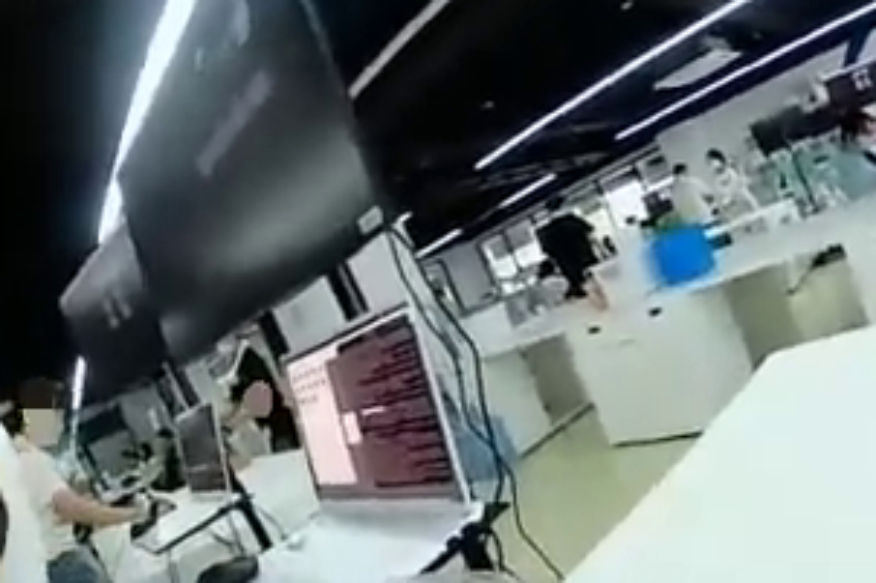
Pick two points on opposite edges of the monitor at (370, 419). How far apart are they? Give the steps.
Actual size ≈ 20.9 cm
Endpoints: (347, 332), (392, 497)
Size in the image = √((392 - 347)² + (497 - 332)²) = 171 px
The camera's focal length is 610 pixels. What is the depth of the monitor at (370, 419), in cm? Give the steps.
Depth = focal length × actual size / size in the image = 610 × 20.9 / 171 = 74.6 cm
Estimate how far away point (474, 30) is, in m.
3.55
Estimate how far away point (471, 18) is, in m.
3.39
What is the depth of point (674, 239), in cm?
288.0
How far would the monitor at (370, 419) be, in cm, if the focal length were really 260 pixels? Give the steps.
Depth = focal length × actual size / size in the image = 260 × 20.9 / 171 = 31.8 cm
